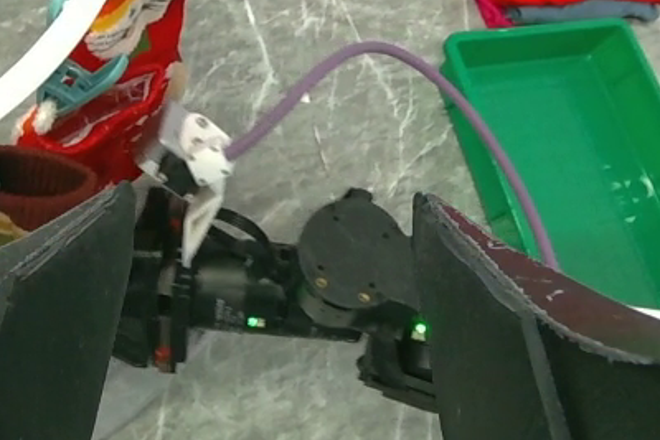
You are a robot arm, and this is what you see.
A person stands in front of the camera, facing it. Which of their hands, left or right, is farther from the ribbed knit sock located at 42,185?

left

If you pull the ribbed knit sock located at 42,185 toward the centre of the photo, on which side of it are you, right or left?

right

